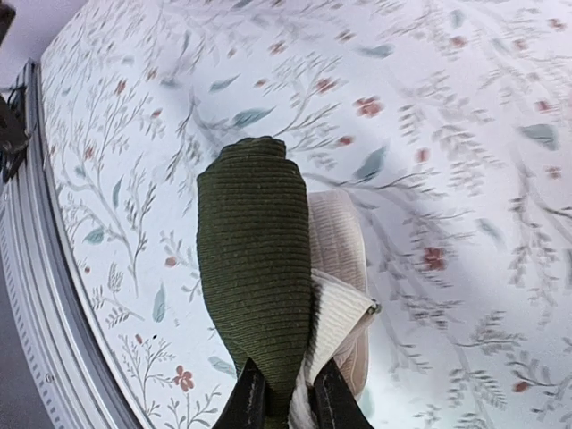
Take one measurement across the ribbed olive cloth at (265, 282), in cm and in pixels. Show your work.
True size ≈ 3.5 cm
Endpoints: (203, 287), (310, 280)
Size in pixels = √((310 - 203)² + (287 - 280)²) = 107 px
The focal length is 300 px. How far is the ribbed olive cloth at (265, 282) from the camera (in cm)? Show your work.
Depth = focal length · true size / size in pixels = 300 · 3.5 / 107 = 9.8 cm
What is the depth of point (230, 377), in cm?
17.8
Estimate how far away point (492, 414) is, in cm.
12.5
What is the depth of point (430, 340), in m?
0.149
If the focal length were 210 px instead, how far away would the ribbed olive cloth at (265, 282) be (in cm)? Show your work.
Depth = focal length · true size / size in pixels = 210 · 3.5 / 107 = 6.9 cm
